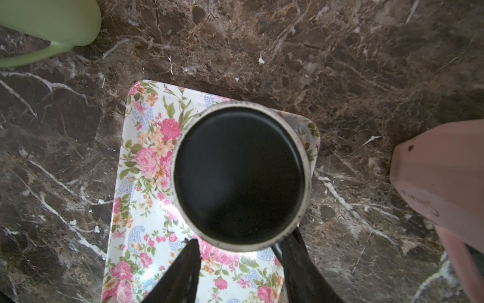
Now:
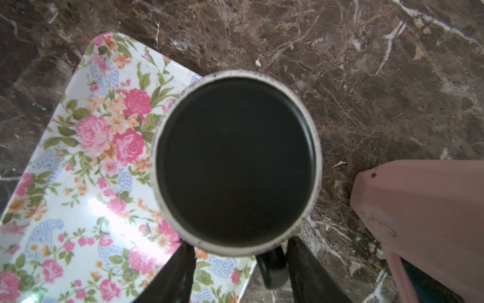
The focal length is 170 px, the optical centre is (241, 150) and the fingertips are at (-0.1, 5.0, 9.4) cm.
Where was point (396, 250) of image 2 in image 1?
[447, 230]
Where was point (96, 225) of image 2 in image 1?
[164, 227]
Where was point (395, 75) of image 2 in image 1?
[437, 12]
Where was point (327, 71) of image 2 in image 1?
[339, 41]
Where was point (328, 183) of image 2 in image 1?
[359, 163]
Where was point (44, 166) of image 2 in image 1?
[124, 191]
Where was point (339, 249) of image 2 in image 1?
[385, 229]
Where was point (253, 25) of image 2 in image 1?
[249, 24]
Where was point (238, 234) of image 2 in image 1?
[247, 234]
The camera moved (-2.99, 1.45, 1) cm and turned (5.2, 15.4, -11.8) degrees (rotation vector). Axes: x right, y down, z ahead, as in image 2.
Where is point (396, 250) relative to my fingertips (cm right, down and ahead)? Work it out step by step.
Same point in image 1: (447, 230)
Lens distortion: small
Corrected for the turn = (447, 230) rotated by (-5.2, -15.4, 11.8) degrees = (350, 259)
Disparity in x = 350 − 396 = -46 px
Pixels from centre = 350 − 241 = 109 px
Depth = (focal length × move right − pixels from centre × move ahead) / disparity = (170 × (-2.99) − 109 × 1) / (-46) = (-508.3 − 109) / (-46) = -617.3 / (-46) = 13.4 cm
Right of the camera ≈ 12.3 cm
Down from the camera ≈ 7.5 cm
Offset = (right, down, depth) − fingertips = (12.3, 7.5, 13.4) − (-0.1, 5.0, 9.4) = (12.4, 2.5, 4.0) cm
Is that point where the fingertips would close? no
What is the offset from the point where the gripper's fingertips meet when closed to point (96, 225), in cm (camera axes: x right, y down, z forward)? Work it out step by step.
Same point in image 1: (164, 227)
Lens distortion: small, but non-square pixels can throw off triangulation
Depth ≈ 15.8 cm
Right of the camera ≈ -13.6 cm
Down from the camera ≈ 6.6 cm
Offset = (right, down, depth) − fingertips = (-13.6, 6.6, 15.8) − (-0.1, 5.0, 9.4) = (-13.5, 1.6, 6.4) cm
Is that point where the fingertips would close? no
